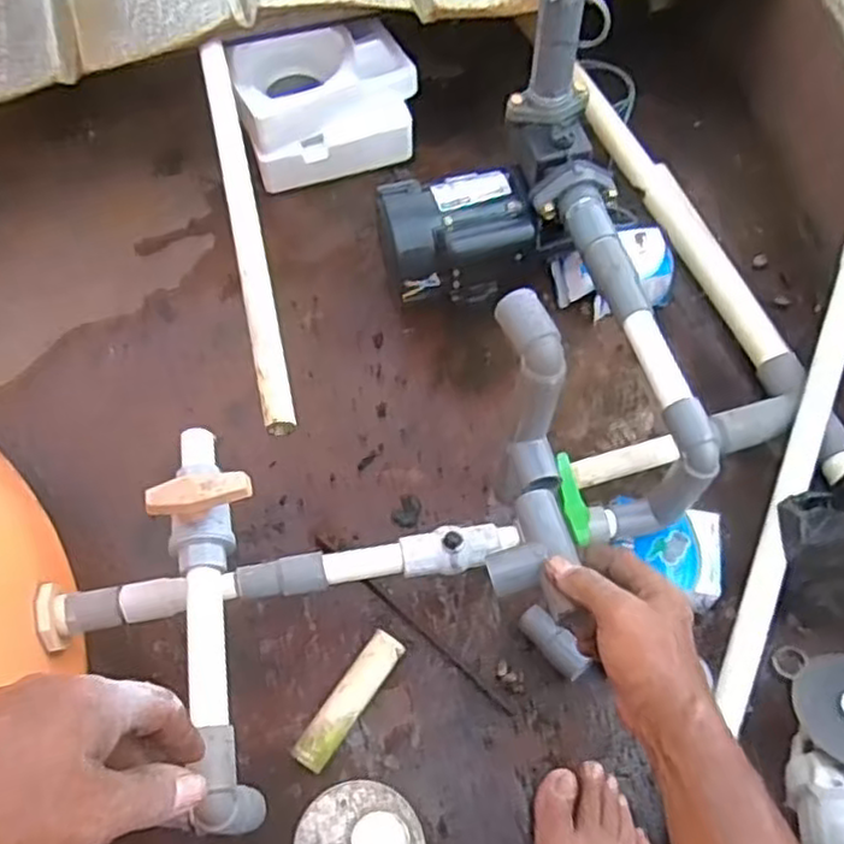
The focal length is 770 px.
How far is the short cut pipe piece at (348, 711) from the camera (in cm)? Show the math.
Endpoints: (393, 637), (303, 766)
Actual size ≈ 14.6 cm
Size in the image = √((393 − 303)² + (766 − 637)²) = 157 px
Depth = focal length × actual size ÷ size in the image = 770 × 14.6 ÷ 157 = 71.6 cm
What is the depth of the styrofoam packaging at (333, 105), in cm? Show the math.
Endpoints: (240, 120), (418, 80)
Actual size ≈ 23.5 cm
Size in the image = √((418 − 240)² + (120 − 80)²) = 182 px
Depth = focal length × actual size ÷ size in the image = 770 × 23.5 ÷ 182 = 99.4 cm
